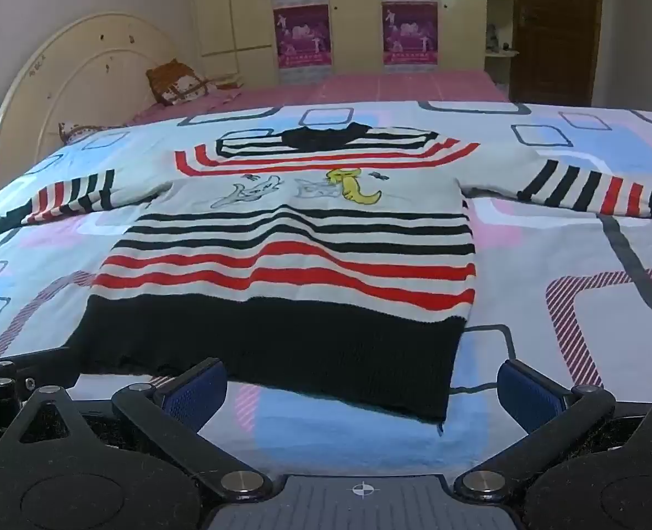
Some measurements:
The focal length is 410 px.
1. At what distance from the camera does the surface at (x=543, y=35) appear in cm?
255
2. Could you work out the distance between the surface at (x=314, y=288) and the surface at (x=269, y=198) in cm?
19
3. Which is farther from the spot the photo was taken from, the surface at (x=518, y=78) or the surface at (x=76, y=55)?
surface at (x=518, y=78)
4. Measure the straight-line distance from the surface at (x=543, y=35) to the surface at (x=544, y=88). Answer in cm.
46
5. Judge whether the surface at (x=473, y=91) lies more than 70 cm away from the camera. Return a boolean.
True
